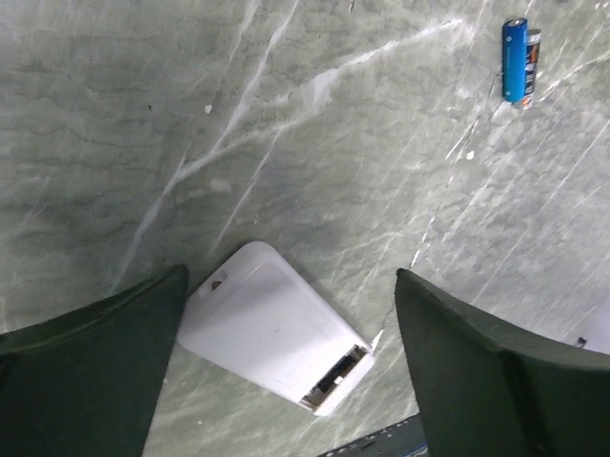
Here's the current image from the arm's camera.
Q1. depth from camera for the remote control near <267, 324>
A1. 167 mm

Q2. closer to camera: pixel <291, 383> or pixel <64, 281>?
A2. pixel <64, 281>

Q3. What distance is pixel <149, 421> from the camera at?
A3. 116 mm

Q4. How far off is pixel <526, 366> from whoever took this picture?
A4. 63 mm

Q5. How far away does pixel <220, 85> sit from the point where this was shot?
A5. 127 mm

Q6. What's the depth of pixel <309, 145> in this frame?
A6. 158 mm

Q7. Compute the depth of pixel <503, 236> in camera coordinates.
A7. 302 mm

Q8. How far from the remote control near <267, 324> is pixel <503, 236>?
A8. 227 mm

